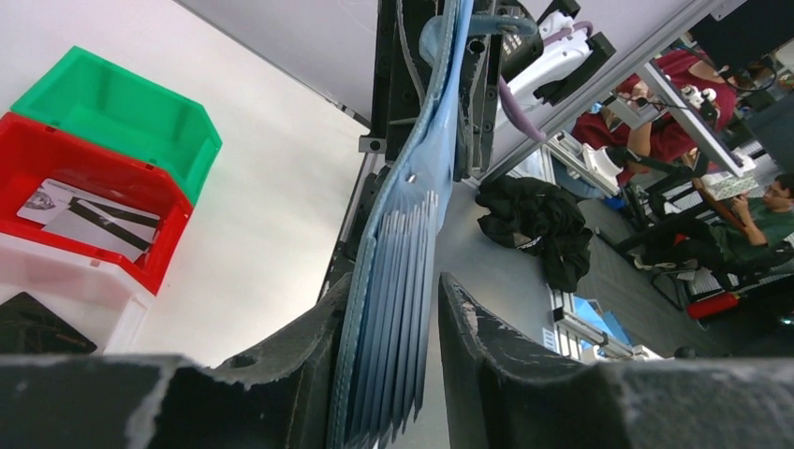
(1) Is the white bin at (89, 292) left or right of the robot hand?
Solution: left
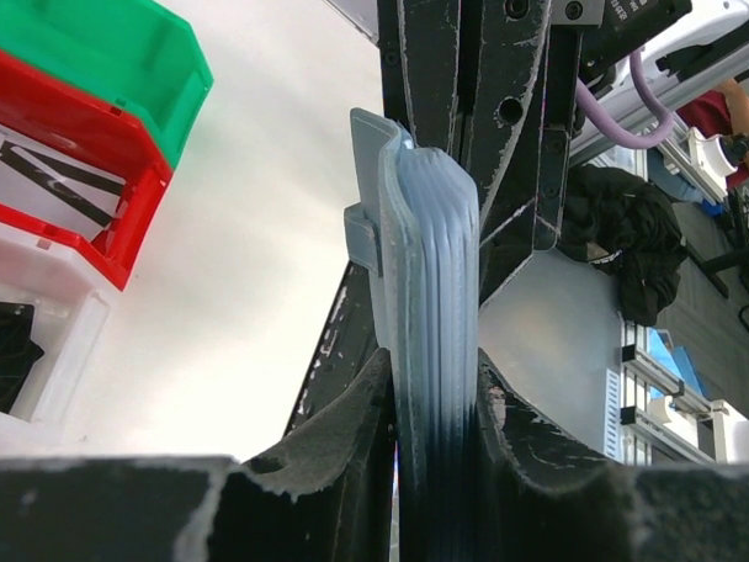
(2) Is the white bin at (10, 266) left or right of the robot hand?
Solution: left
